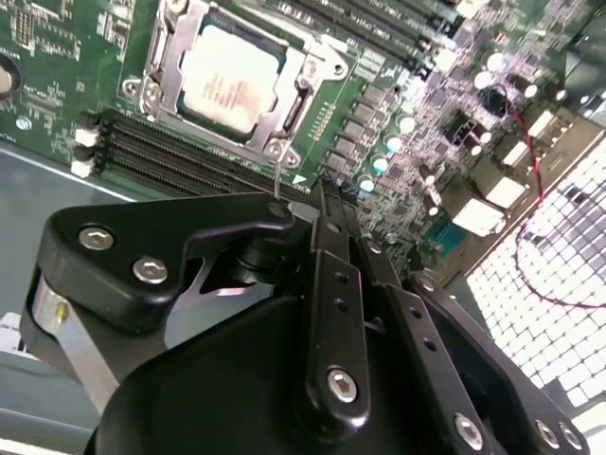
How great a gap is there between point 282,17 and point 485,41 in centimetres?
9.8

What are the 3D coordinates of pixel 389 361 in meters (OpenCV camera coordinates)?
(0.019, 0.030, 0.082)

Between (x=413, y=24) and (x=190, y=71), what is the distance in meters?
0.11

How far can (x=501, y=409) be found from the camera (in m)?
0.08

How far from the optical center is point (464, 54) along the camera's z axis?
18.3cm

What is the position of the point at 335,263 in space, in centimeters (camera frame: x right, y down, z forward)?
(0.9, 1.0, 9.7)

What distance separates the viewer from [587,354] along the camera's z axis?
0.457ft

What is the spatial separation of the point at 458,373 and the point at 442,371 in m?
0.03

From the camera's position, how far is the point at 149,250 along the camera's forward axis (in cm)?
7.5

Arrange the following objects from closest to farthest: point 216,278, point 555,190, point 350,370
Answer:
1. point 350,370
2. point 216,278
3. point 555,190

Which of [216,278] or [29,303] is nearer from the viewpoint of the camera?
[29,303]

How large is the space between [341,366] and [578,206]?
15.9cm

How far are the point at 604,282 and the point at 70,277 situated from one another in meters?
0.18

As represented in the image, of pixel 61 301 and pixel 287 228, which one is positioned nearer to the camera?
pixel 61 301

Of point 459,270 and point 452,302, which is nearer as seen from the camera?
point 452,302

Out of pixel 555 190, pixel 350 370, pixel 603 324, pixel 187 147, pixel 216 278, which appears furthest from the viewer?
pixel 187 147

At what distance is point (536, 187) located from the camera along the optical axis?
0.629 ft

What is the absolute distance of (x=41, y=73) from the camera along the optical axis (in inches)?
7.69

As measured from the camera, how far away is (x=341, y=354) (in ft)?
0.22

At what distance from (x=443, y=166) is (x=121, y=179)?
0.19 meters

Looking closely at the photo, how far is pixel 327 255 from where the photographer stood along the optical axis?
0.10 meters

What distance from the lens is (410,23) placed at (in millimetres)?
174

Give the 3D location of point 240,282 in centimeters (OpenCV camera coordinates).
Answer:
(-1.8, 1.6, 10.8)
